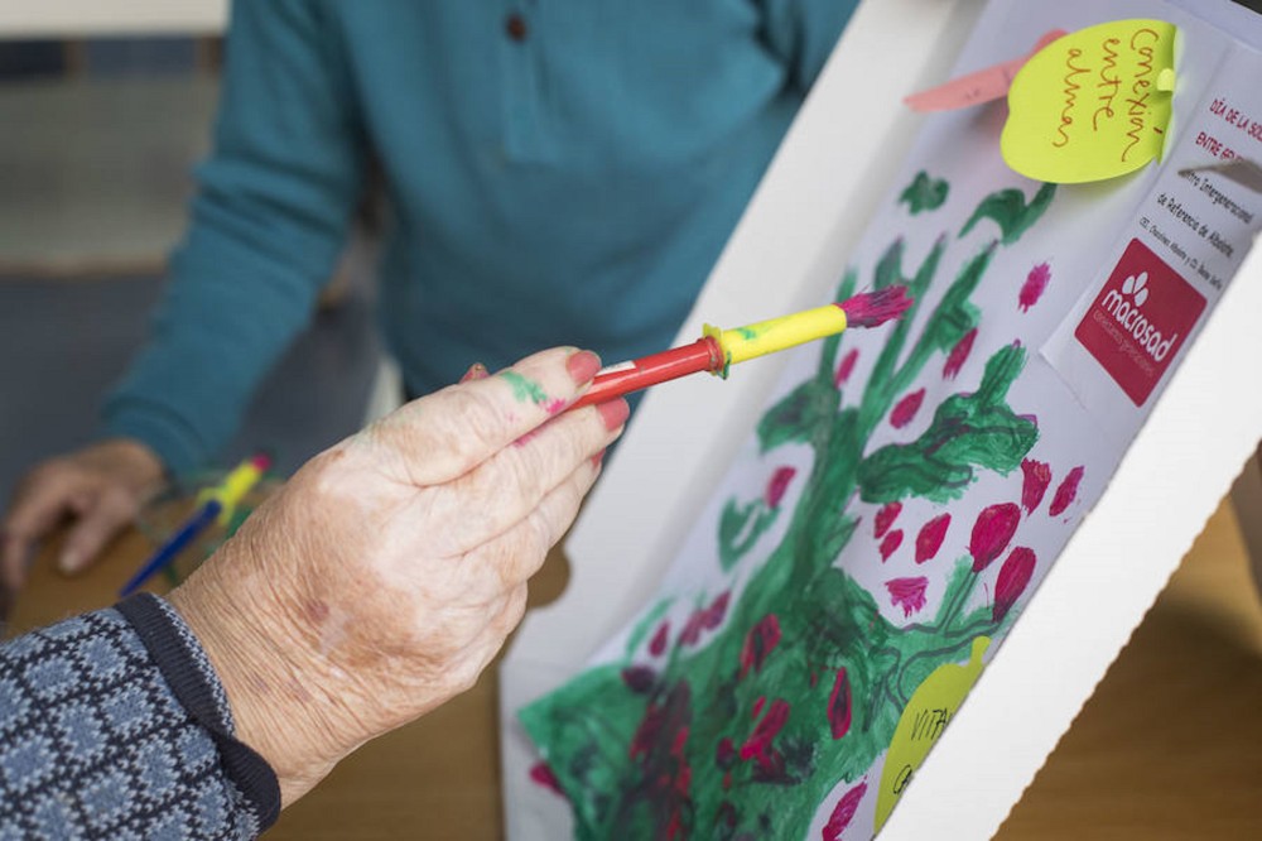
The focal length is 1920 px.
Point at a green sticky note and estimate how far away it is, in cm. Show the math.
Location: (1093, 102)
Opposite edges: (1012, 167), (1176, 33)
Span in pixels = √((1176 − 1012)² + (167 − 33)²) = 212 px
Real span ≈ 6.6 cm
Depth = focal length × real span / span in pixels = 1920 × 6.6 / 212 = 59.8 cm
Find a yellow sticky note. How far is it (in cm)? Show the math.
Location: (924, 725)
Opposite edges: (873, 829), (979, 637)
Span in pixels = √((979 − 873)² + (829 − 637)²) = 219 px
Real span ≈ 6.3 cm
Depth = focal length × real span / span in pixels = 1920 × 6.3 / 219 = 55.2 cm
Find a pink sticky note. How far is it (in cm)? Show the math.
Location: (977, 83)
Opposite edges: (913, 110), (1067, 33)
Span in pixels = √((1067 − 913)² + (110 − 33)²) = 172 px
Real span ≈ 6.1 cm
Depth = focal length × real span / span in pixels = 1920 × 6.1 / 172 = 68.1 cm
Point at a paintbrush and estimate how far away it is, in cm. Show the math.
Location: (745, 344)
Opposite edges: (571, 407), (909, 298)
Span in pixels = √((909 − 571)² + (407 − 298)²) = 355 px
Real span ≈ 11.7 cm
Depth = focal length × real span / span in pixels = 1920 × 11.7 / 355 = 63.3 cm
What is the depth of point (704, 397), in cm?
82.8
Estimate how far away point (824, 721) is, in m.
0.624
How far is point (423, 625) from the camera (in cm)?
60.1
